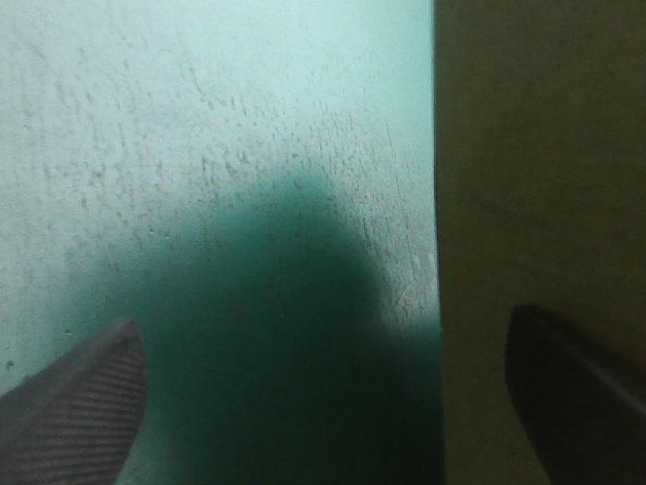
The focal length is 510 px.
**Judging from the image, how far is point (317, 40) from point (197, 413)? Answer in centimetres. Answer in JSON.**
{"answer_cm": 32.9}

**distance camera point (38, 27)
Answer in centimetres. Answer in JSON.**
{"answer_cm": 30.8}

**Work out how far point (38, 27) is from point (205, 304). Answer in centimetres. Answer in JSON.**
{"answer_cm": 20.2}

